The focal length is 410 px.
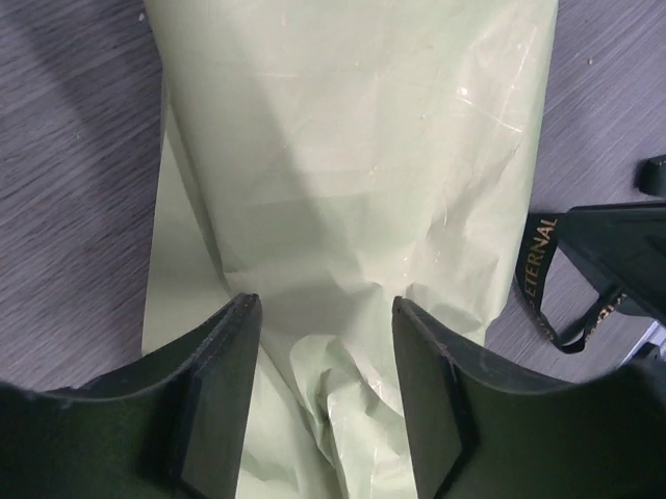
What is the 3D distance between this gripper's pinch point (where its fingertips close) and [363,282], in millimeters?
21

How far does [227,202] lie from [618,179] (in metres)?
0.330

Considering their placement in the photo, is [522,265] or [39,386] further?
[522,265]

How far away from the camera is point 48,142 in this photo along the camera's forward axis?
142 millimetres

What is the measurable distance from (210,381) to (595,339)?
0.393 metres

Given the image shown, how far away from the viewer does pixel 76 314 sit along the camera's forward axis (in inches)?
6.26

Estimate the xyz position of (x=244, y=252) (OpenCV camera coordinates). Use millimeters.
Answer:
(-34, 0, 156)

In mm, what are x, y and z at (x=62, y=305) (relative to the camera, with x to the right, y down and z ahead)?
(-104, 21, 156)

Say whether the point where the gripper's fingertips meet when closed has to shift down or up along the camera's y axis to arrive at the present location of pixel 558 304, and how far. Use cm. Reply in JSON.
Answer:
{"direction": "down", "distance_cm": 2.4}

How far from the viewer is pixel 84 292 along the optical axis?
159 mm

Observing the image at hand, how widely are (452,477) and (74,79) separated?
167 mm

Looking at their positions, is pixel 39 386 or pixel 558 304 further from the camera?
pixel 558 304

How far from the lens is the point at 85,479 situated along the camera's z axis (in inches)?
1.95

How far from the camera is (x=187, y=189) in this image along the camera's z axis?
0.162 m

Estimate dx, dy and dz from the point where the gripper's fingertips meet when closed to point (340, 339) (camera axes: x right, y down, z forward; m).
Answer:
(0.006, 0.018, 0.020)

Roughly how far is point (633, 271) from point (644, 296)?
0.039 ft

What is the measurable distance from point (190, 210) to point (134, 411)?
12.1 cm

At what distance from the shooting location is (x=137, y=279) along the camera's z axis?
16.7 cm

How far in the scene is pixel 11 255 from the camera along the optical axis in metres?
0.144

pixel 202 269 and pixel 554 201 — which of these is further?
pixel 554 201

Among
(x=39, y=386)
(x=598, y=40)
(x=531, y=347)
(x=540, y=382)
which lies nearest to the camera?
(x=540, y=382)

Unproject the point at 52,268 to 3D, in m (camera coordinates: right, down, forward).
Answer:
(-0.105, 0.006, 0.151)

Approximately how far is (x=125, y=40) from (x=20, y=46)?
0.032 metres

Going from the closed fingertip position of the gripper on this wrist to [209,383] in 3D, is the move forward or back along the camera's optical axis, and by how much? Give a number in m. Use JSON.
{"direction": "back", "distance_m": 0.062}

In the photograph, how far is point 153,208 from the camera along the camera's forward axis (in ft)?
0.538

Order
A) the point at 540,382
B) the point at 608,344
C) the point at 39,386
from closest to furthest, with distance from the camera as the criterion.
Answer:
the point at 540,382
the point at 39,386
the point at 608,344

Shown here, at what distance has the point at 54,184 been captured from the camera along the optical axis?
146mm
